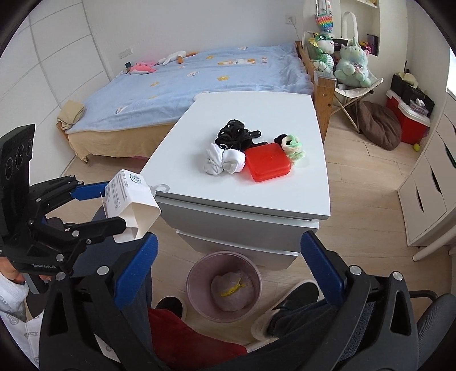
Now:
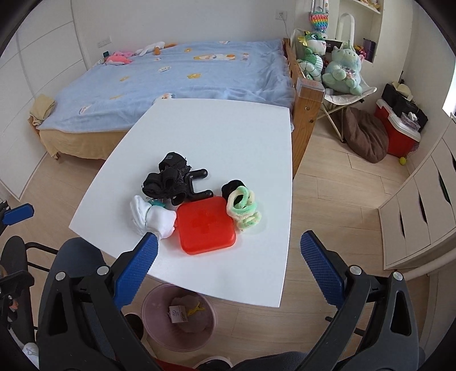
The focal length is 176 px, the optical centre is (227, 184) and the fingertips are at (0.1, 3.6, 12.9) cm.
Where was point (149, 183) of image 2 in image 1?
[223, 133]
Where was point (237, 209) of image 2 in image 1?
[290, 145]
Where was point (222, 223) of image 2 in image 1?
[280, 156]
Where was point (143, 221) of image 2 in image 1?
[220, 159]
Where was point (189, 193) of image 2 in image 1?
[251, 143]
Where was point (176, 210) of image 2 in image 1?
[244, 153]
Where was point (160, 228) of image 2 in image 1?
[237, 159]
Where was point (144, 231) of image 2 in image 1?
[220, 168]
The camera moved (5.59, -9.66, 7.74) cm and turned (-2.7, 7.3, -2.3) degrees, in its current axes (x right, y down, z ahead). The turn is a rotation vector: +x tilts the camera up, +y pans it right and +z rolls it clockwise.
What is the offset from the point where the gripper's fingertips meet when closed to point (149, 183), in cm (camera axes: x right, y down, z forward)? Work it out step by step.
In image 1: (223, 133)
Lens distortion: small
Corrected for the turn = (223, 133) rotated by (2.7, -7.3, 2.3) degrees = (202, 123)
Parallax in y = 123 − 183 = -60 px
Pixels from centre = 123 − 184 = -61 px
Depth = (focal length × move down − pixels from centre × move ahead) ÷ parallax = (176 × (-9.66) − (-61) × 7.74) ÷ (-60) = (-1700.16 − (-472.14)) ÷ (-60) = -1228.02 ÷ (-60) = 20.5 cm
Right of the camera ≈ -9.8 cm
Down from the camera ≈ -0.2 cm
Offset = (right, down, depth) − fingertips = (-9.8, -0.2, 20.5) − (0.1, 3.6, 12.9) = (-9.9, -3.8, 7.6) cm
Between the fingers? no
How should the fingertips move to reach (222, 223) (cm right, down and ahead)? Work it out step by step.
In image 1: (280, 156)
Lens distortion: small
Corrected for the turn = (280, 156) rotated by (2.7, -7.3, 2.3) degrees = (258, 150)
Parallax in y = 150 − 223 = -73 px
Pixels from centre = 150 − 184 = -34 px
Depth = (focal length × move down − pixels from centre × move ahead) ÷ parallax = (176 × (-9.66) − (-34) × 7.74) ÷ (-73) = (-1700.16 − (-263.16)) ÷ (-73) = -1437 ÷ (-73) = 19.7 cm
Right of the camera = (x − centre x) × depth ÷ focal length = (222 − 227) × 19.7 ÷ 176 = -0.6 cm
Down from the camera = (y − centre y) × depth ÷ focal length = (223 − 184) × 19.7 ÷ 176 = 4.4 cm
Offset = (right, down, depth) − fingertips = (-0.6, 4.4, 19.7) − (0.1, 3.6, 12.9) = (-0.7, 0.8, 6.8) cm
Between the fingers? no
